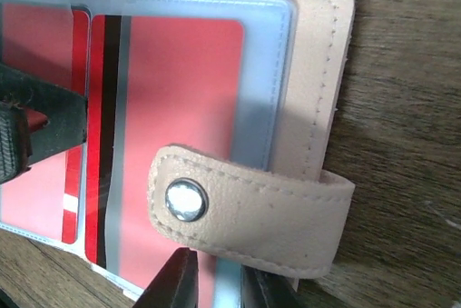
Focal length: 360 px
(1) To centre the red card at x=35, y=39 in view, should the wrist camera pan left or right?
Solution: left
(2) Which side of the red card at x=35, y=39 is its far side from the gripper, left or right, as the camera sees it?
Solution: left
